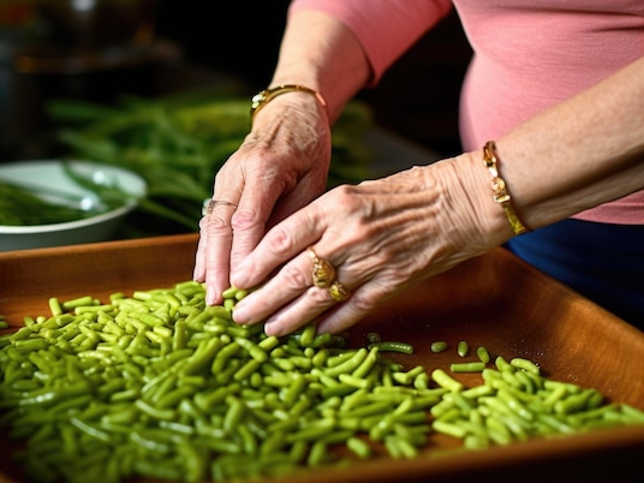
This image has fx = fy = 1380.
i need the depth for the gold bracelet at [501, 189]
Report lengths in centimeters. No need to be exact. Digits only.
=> 84
